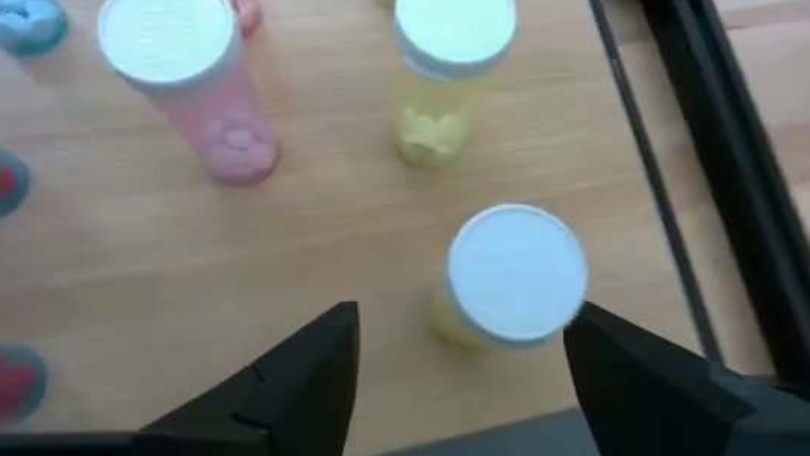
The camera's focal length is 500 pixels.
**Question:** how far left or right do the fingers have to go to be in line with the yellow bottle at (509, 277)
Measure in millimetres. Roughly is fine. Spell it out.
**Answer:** right: five millimetres

